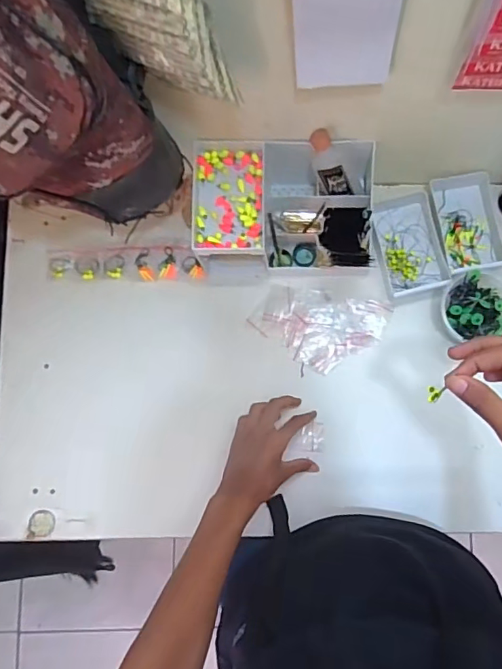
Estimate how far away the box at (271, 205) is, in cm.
67.1
